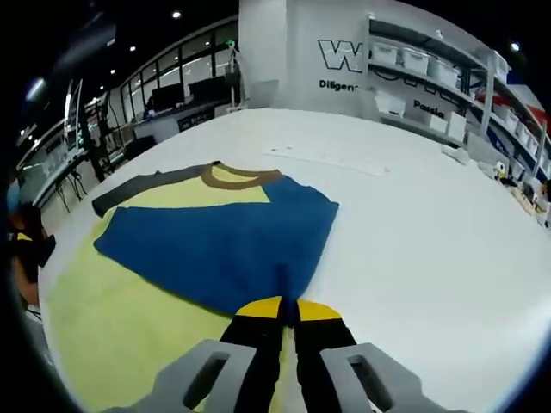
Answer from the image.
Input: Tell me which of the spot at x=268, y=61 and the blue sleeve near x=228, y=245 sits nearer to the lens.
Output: The blue sleeve near x=228, y=245 sits closer.
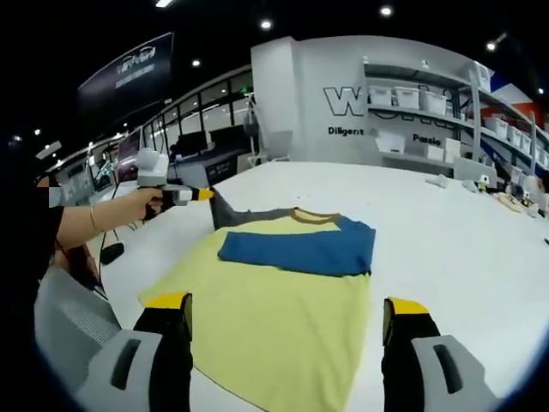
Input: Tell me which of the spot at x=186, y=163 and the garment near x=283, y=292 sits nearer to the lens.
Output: The garment near x=283, y=292 sits closer.
